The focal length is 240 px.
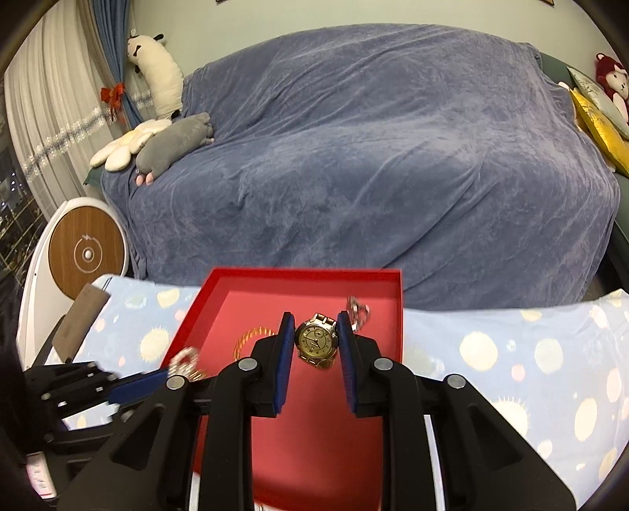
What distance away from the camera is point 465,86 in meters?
0.658

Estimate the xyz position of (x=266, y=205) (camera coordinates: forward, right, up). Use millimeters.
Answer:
(702, -143, 147)

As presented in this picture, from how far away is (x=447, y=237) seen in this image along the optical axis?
0.590 m

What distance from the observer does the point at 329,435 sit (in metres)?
0.177

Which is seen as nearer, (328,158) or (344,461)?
(344,461)

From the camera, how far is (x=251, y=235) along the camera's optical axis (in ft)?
2.576

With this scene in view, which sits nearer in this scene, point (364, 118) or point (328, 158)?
point (328, 158)

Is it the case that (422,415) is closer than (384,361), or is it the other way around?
(422,415)

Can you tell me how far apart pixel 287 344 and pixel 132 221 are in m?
1.213

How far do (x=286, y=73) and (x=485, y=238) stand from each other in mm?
1004

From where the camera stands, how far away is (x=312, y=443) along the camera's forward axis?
174 mm

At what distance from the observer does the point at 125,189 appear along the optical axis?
87.6 cm

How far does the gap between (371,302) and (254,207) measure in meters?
0.551

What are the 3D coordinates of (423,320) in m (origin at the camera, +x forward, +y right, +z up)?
(0.244, 0.122, -0.073)

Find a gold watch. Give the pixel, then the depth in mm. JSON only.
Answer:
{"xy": [317, 340], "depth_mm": 117}

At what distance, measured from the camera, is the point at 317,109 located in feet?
2.736

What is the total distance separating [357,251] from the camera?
0.685 m

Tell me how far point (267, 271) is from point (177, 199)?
2.368 ft
